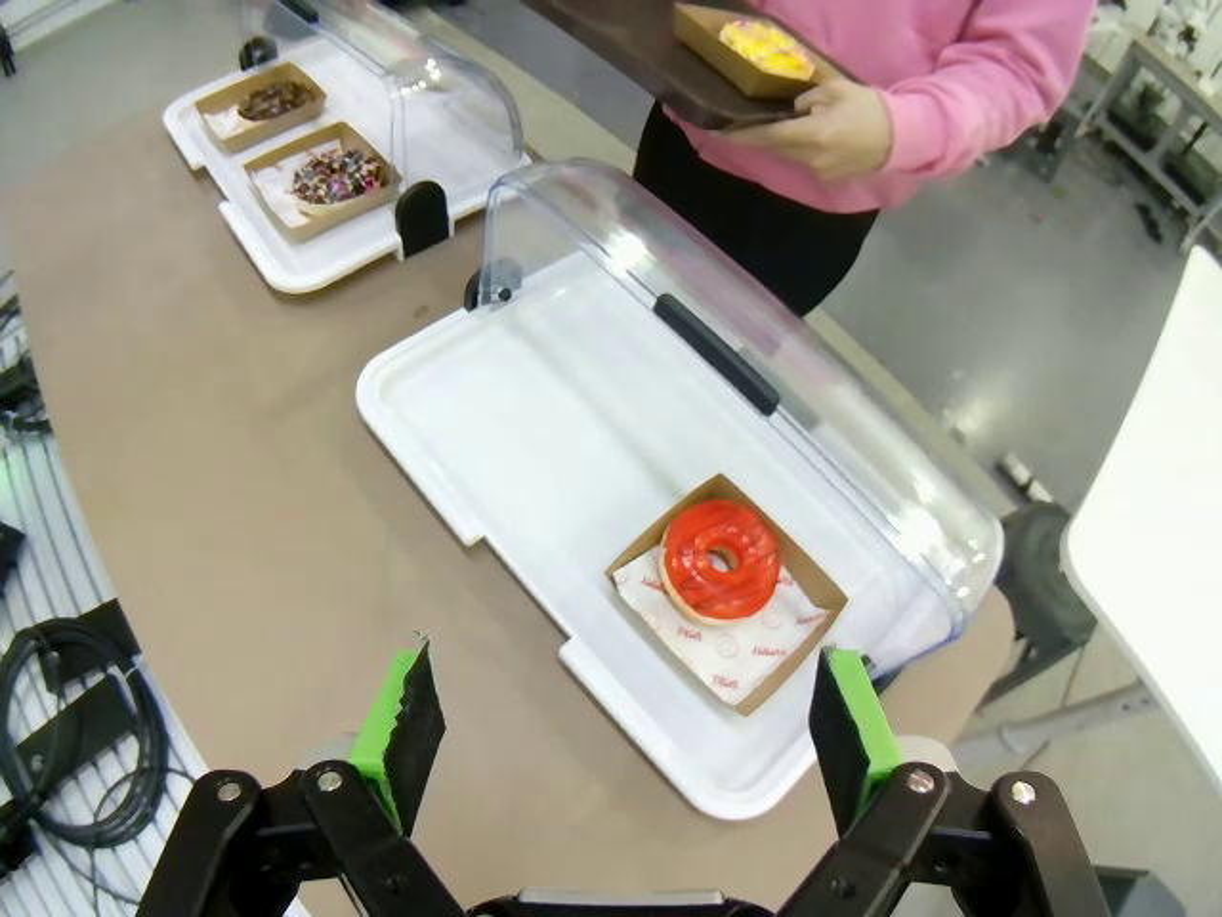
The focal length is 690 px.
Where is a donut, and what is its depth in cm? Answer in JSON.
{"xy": [715, 530], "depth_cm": 50.3}
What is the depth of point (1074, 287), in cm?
238.8
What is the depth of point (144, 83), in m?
0.734
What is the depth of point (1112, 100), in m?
3.062
